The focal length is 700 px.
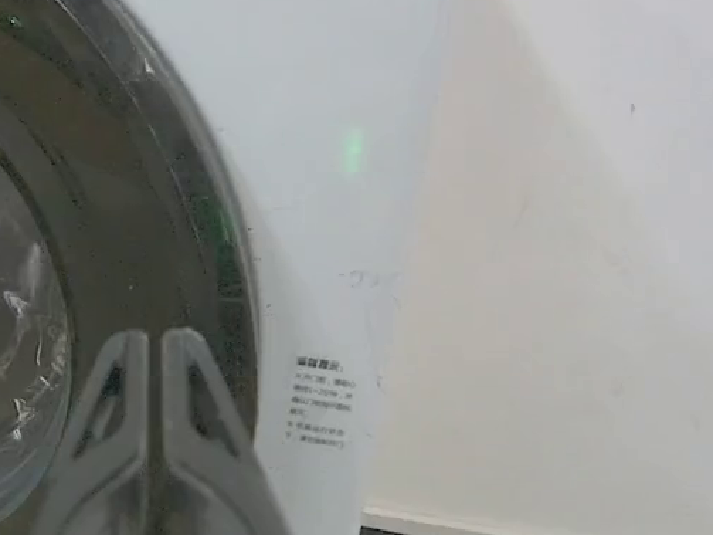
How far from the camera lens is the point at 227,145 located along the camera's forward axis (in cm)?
31.5

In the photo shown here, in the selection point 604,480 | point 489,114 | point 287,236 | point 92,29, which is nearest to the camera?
point 92,29

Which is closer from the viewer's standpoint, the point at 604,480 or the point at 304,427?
the point at 304,427

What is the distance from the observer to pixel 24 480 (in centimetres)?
37.8

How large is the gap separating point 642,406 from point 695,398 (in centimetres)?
5.4

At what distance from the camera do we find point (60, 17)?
266 millimetres

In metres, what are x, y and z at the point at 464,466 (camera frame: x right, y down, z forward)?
(0.131, 0.251, 0.938)

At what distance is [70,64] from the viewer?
273 millimetres

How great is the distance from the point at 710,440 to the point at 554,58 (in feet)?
1.574

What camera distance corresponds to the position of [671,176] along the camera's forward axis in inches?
33.23

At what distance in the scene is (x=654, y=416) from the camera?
0.925 metres

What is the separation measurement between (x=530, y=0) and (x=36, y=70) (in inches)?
24.30

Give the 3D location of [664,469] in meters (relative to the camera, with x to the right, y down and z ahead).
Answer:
(0.355, 0.242, 0.945)

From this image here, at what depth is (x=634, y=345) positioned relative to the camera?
2.947ft

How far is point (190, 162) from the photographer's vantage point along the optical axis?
28.8cm

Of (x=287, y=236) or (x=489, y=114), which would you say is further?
(x=489, y=114)

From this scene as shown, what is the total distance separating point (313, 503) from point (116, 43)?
0.797 ft

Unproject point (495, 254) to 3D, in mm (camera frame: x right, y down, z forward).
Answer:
(148, -12, 861)

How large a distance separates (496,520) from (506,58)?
1.839ft

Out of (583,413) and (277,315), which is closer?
(277,315)

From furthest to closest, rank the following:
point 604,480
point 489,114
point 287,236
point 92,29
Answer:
1. point 604,480
2. point 489,114
3. point 287,236
4. point 92,29

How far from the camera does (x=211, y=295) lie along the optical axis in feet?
0.982

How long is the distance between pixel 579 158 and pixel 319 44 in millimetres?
581
